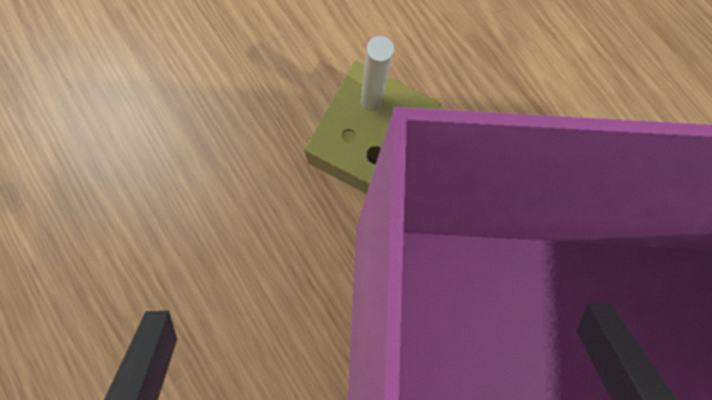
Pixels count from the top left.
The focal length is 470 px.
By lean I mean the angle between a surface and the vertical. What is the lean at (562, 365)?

About 90 deg

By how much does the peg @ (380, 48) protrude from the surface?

About 0.063 m

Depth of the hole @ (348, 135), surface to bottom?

About 0.003 m

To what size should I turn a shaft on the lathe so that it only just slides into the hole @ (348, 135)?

About 0.008 m

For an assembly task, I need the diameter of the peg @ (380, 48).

About 0.011 m

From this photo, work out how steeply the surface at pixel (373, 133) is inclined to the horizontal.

About 0 deg

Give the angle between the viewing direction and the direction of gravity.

About 9 deg

